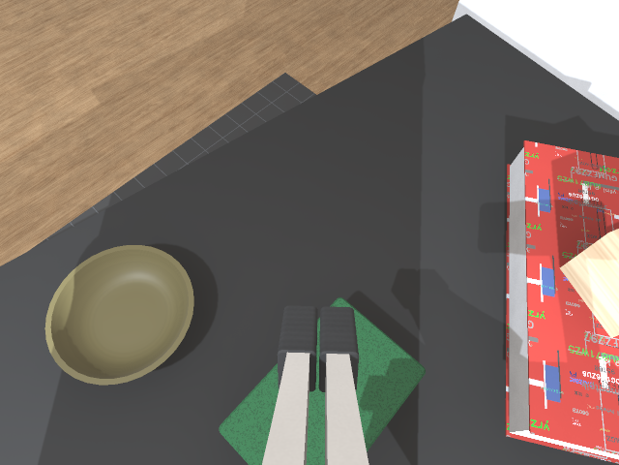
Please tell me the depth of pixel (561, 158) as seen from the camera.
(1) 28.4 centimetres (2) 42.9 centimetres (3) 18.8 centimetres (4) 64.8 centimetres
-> (1) 28.4 centimetres
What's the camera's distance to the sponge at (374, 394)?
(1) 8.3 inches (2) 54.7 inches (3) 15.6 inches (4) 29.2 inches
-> (1) 8.3 inches
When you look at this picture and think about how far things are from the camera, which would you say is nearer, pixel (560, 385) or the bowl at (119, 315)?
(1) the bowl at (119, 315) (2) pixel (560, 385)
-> (2) pixel (560, 385)
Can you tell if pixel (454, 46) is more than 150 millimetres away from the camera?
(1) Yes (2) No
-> (1) Yes
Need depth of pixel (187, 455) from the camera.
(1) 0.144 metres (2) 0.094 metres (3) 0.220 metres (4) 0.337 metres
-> (3) 0.220 metres
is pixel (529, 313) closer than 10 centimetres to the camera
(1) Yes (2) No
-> (2) No
